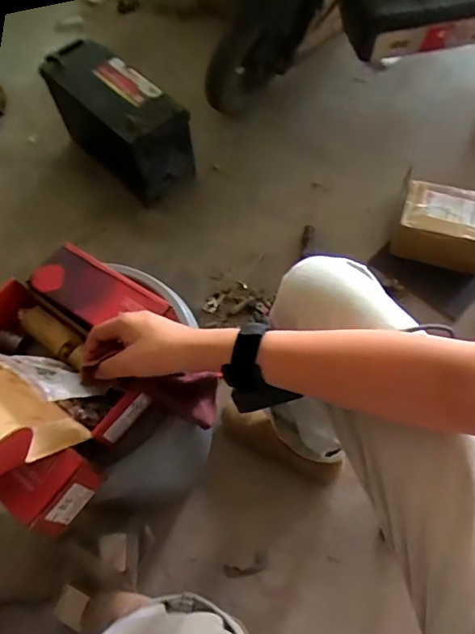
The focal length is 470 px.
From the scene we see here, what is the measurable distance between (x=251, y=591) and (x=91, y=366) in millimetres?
551

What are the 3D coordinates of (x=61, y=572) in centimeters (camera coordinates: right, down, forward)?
(-32.7, 47.5, 87.1)

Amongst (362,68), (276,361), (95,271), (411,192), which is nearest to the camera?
(276,361)

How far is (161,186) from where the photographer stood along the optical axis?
122.1 cm

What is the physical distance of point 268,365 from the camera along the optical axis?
40.4 cm

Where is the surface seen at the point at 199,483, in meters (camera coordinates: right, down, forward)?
(-0.068, 0.296, 0.834)

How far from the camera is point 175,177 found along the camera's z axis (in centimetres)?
120.0

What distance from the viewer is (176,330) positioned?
1.423ft

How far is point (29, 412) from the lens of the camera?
0.466 meters

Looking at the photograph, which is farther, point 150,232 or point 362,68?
point 362,68

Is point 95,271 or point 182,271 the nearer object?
point 95,271

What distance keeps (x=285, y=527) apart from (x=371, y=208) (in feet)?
2.415

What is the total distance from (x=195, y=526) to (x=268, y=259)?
0.590 meters

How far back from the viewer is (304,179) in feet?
4.143

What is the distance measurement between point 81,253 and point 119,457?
9.89 inches

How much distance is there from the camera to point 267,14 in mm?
1066

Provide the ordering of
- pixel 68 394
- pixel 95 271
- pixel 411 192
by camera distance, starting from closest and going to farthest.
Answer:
1. pixel 68 394
2. pixel 95 271
3. pixel 411 192

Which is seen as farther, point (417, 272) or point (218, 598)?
point (417, 272)

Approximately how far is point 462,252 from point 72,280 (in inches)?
31.76

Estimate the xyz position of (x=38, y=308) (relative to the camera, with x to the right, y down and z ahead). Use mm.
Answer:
(-254, -11, 597)

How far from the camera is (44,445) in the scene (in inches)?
17.19

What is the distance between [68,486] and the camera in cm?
45.0

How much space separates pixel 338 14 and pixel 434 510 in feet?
4.372
